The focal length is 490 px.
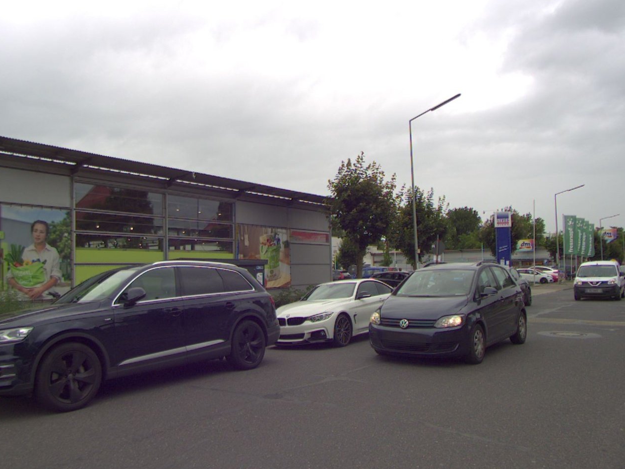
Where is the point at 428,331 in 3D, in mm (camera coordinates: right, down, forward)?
(1822, 1495, 8011)

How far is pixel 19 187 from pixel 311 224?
1501 centimetres

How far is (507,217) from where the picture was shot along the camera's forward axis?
42.4 meters

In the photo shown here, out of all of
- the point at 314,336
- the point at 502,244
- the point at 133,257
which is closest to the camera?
the point at 314,336

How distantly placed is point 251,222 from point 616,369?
16.5 meters

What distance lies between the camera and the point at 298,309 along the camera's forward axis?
33.2ft

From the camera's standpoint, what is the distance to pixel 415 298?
836 cm

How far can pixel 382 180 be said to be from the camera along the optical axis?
2340 cm

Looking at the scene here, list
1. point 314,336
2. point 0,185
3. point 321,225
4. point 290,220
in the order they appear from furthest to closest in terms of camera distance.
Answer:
point 321,225 > point 290,220 > point 0,185 > point 314,336

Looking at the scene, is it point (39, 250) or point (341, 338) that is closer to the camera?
point (341, 338)

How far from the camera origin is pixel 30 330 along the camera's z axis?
515 cm

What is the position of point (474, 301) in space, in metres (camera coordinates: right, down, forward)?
(2.67, 1.07, 8.48)

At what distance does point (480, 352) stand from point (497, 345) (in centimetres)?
151

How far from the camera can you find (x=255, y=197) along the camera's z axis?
22.4 m

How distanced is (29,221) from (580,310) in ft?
56.5

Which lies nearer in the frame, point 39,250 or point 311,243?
point 39,250

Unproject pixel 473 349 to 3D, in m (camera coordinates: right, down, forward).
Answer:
(2.52, 1.76, 8.05)

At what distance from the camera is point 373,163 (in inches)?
923

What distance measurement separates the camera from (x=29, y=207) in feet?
44.9

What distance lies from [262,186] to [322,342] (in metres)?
11.6

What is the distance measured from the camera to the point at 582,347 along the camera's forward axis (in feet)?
30.3

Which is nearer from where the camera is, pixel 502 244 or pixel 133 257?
pixel 133 257

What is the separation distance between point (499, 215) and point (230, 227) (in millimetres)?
28558
